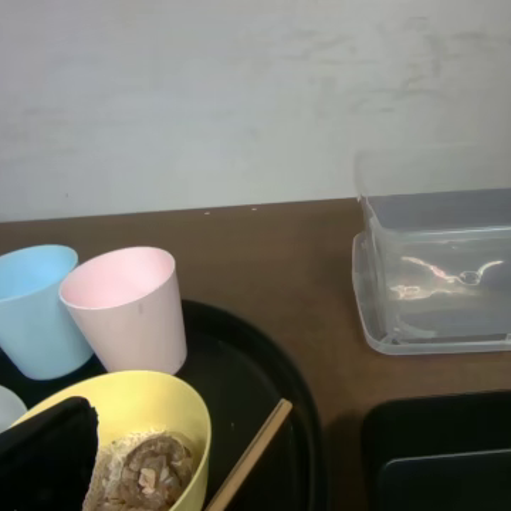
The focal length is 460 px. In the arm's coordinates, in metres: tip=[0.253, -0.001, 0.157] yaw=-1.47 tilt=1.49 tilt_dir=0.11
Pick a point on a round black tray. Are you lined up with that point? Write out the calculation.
Round black tray: at (237, 369)
Spot straight below the gripper: below the image
Gap right in the image ≈ -0.070 m
Gap up in the image ≈ 0.187 m
Image right, in the arm's axes = (cos(yaw), sin(yaw)) = (cos(-1.47), sin(-1.47)) = (0.101, -0.995)
Image up, in the arm's axes = (-sin(yaw), cos(yaw)) = (0.995, 0.101)
Move = gap right * image right + gap up * image up = -0.070 * (0.101, -0.995) + 0.187 * (0.995, 0.101) = (0.179, 0.089) m
Target = tip + move = (0.253, -0.001) + (0.179, 0.089) = (0.432, 0.088) m
Distance to move = sqrt(0.179^2 + 0.089^2) = 0.200 m
Lined up (within 0.02 m)? 0.200 >= 0.02, so no
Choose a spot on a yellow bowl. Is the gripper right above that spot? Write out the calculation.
Yellow bowl: at (142, 402)
Spot straight below the gripper: below the image
Gap right in the image ≈ -0.118 m
Gap up in the image ≈ 0.137 m
Image right, in the arm's axes = (cos(yaw), sin(yaw)) = (cos(-1.47), sin(-1.47)) = (0.101, -0.995)
Image up, in the arm's axes = (-sin(yaw), cos(yaw)) = (0.995, 0.101)
Move = gap right * image right + gap up * image up = -0.118 * (0.101, -0.995) + 0.137 * (0.995, 0.101) = (0.124, 0.131) m
Target = tip + move = (0.253, -0.001) + (0.124, 0.131) = (0.377, 0.130) m
Distance to move = sqrt(0.124^2 + 0.131^2) = 0.180 m
Lined up (within 0.02 m)? 0.180 >= 0.02, so no
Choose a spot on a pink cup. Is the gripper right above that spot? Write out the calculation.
Pink cup: at (111, 317)
Spot straight below the gripper: below the image
Gap right in the image ≈ -0.136 m
Gap up in the image ≈ 0.166 m
Image right, in the arm's axes = (cos(yaw), sin(yaw)) = (cos(-1.47), sin(-1.47)) = (0.101, -0.995)
Image up, in the arm's axes = (-sin(yaw), cos(yaw)) = (0.995, 0.101)
Move = gap right * image right + gap up * image up = -0.136 * (0.101, -0.995) + 0.166 * (0.995, 0.101) = (0.151, 0.152) m
Target = tip + move = (0.253, -0.001) + (0.151, 0.152) = (0.404, 0.151) m
Distance to move = sqrt(0.151^2 + 0.152^2) = 0.214 m
Lined up (within 0.02 m)? 0.214 >= 0.02, so no
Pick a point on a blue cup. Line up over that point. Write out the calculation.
Blue cup: at (20, 274)
Spot straight below the gripper: below the image
Gap right in the image ≈ -0.240 m
Gap up in the image ≈ 0.238 m
Image right, in the arm's axes = (cos(yaw), sin(yaw)) = (cos(-1.47), sin(-1.47)) = (0.101, -0.995)
Image up, in the arm's axes = (-sin(yaw), cos(yaw)) = (0.995, 0.101)
Move = gap right * image right + gap up * image up = -0.240 * (0.101, -0.995) + 0.238 * (0.995, 0.101) = (0.213, 0.263) m
Target = tip + move = (0.253, -0.001) + (0.213, 0.263) = (0.466, 0.262) m
Distance to move = sqrt(0.213^2 + 0.263^2) = 0.338 m
Lined up to begin with (within 0.02 m)? 0.338 >= 0.02, so no
